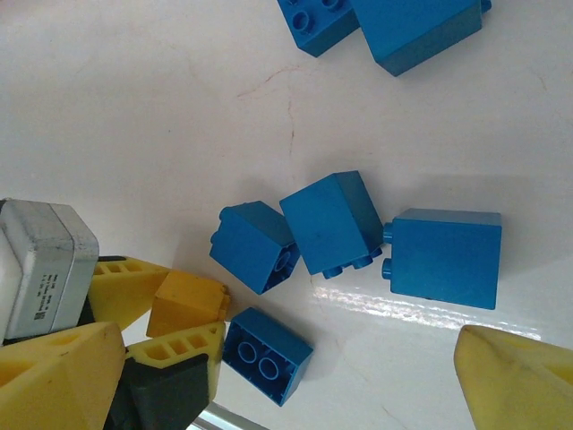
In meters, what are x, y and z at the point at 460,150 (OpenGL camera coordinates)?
(0.077, 0.028, -0.152)

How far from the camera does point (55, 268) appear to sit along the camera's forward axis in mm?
132

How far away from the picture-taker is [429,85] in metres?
0.155

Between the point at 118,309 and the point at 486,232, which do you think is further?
the point at 118,309

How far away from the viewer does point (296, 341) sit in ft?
0.676

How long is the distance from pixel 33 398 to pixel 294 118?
16.2 cm

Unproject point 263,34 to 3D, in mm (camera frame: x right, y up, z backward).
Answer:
(-12, 100, -193)

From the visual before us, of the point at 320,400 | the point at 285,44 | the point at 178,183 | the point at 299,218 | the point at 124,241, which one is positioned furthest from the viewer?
the point at 124,241

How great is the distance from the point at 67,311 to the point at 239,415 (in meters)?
0.158

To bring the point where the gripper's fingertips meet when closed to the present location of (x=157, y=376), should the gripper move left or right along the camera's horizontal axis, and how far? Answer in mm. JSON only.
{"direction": "left", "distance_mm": 58}

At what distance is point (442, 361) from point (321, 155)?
119mm

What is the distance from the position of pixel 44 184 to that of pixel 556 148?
1.300 ft

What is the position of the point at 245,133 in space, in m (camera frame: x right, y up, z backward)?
(-0.023, 0.048, -0.209)

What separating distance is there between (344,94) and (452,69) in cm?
4.9

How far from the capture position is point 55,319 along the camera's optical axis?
14.3 cm

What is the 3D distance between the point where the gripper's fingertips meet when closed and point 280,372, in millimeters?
117

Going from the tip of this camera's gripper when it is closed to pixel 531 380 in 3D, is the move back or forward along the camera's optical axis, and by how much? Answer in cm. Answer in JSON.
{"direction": "back", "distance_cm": 2.7}

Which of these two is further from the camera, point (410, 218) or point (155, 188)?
point (155, 188)

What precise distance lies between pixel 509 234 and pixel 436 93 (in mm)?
68

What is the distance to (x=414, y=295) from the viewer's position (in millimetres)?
142

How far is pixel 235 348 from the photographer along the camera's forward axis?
0.704ft

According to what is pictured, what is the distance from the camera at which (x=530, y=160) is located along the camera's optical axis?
14.0cm

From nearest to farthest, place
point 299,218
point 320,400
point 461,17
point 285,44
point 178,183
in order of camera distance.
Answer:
point 461,17 < point 299,218 < point 285,44 < point 320,400 < point 178,183

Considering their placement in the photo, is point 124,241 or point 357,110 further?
point 124,241

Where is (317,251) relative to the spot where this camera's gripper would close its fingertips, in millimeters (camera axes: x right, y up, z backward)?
(13, 17, -67)

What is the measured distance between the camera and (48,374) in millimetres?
67

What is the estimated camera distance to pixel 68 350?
2.91 inches
